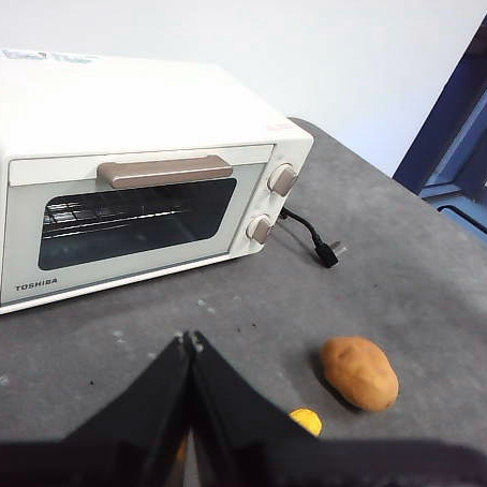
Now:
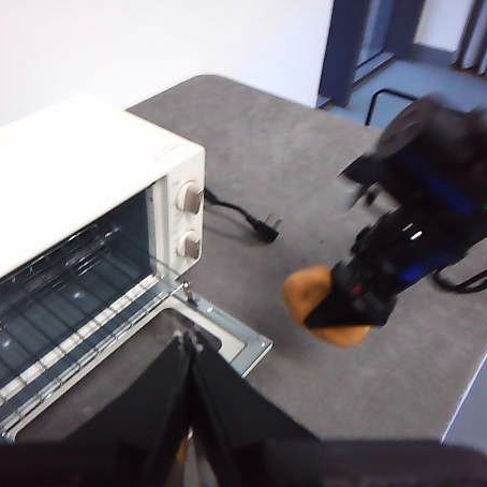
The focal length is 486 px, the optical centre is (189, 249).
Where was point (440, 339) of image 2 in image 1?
[470, 408]
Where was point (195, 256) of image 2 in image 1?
[261, 243]
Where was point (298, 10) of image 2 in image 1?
[400, 101]
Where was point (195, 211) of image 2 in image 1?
[283, 194]
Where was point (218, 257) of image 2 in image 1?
[273, 260]
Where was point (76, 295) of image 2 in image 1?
[138, 237]
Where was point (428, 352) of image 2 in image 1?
[457, 414]
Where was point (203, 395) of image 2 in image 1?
on the gripper
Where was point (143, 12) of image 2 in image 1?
[272, 39]
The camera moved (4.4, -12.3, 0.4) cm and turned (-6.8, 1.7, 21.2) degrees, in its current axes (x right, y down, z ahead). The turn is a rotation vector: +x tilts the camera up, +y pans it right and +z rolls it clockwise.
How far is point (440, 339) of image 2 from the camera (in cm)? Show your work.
Same point in image 1: (470, 408)
Lens distortion: small
Without the rotation = (470, 408) rotated by (6.8, -1.7, -21.2) degrees = (473, 241)
Shift in y = 241 − 339 = -98 px
Pixels from centre = 241 − 249 = -8 px
Depth = (focal length × move down − pixels from centre × move ahead) ÷ shift = (486 × (-12.3) − (-8) × 0.4) ÷ (-98) = (-5977.8 − (-3.2)) ÷ (-98) = -5974.6 ÷ (-98) = 61.0 cm
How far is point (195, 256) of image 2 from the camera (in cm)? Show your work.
Same point in image 1: (261, 243)
Lens distortion: small
Without the rotation = (261, 243) rotated by (6.8, -1.7, -21.2) degrees = (230, 163)
Shift in y = 163 − 256 = -93 px
Pixels from centre = 163 − 249 = -86 px
Depth = (focal length × move down − pixels from centre × move ahead) ÷ shift = (486 × (-12.3) − (-86) × 0.4) ÷ (-93) = (-5977.8 − (-34.4)) ÷ (-93) = -5943.4 ÷ (-93) = 63.9 cm
